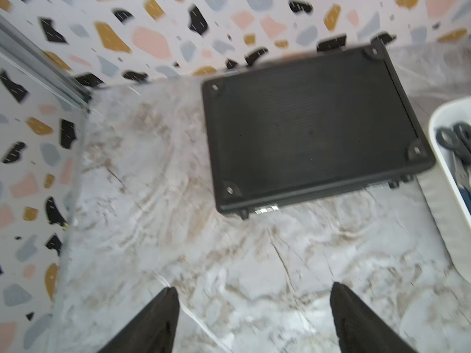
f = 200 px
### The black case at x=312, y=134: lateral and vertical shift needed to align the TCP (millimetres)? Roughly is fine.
79 to the right, 18 up

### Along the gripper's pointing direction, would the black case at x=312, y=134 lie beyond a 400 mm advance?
No

